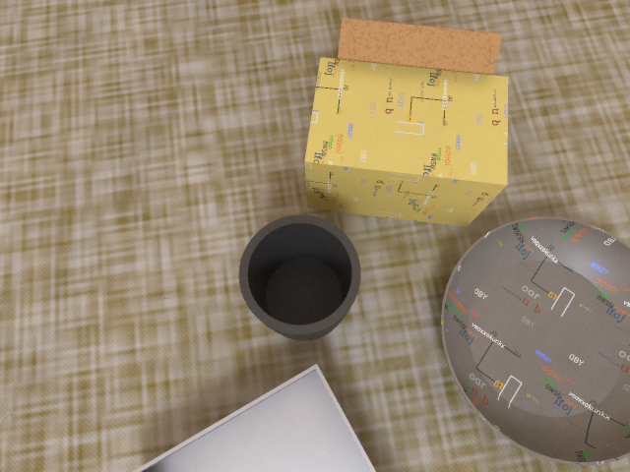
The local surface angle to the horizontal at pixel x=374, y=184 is 90 deg.
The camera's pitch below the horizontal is 73 deg.
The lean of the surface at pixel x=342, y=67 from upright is 90 deg.
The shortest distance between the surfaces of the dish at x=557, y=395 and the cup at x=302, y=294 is 0.05 meters.
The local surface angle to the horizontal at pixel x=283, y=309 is 0 deg.
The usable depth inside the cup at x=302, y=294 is 0.06 meters.
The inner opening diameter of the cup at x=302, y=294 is 0.05 meters.
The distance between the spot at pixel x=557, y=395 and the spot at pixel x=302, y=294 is 0.16 meters.
